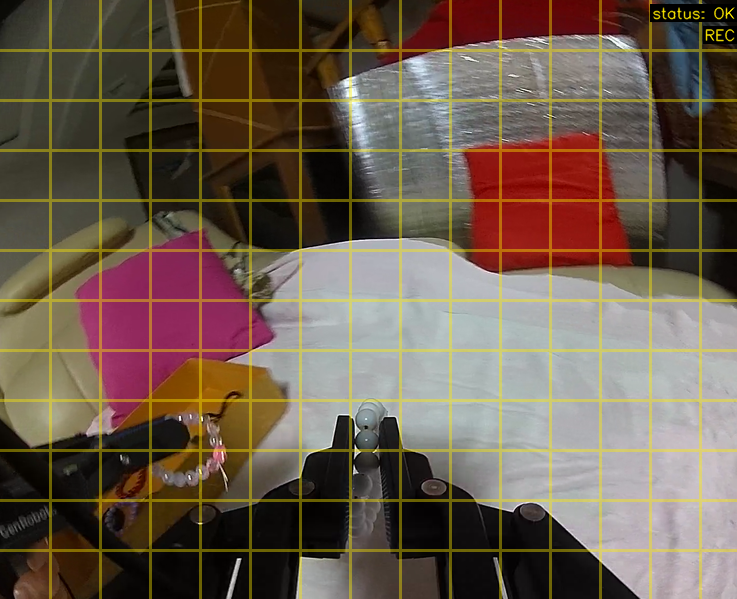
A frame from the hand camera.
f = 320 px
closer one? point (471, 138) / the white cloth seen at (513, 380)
the white cloth seen at (513, 380)
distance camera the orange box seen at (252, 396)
about 0.321 meters
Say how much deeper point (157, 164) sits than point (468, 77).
about 2.972 meters
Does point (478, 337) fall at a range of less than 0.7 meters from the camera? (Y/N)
Y
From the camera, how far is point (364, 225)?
about 1.145 meters
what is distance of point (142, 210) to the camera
about 3.570 meters
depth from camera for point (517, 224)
about 0.690 meters
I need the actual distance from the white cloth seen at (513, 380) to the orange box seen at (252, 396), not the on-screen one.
about 0.283 meters
